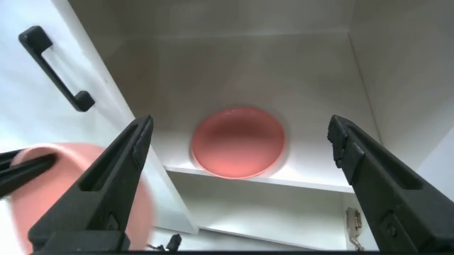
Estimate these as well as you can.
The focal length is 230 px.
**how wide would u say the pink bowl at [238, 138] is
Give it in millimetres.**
That'd be about 168 mm.

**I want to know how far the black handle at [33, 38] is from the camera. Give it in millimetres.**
The depth is 227 mm.

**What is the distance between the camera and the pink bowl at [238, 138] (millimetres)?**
Estimated at 430 mm.

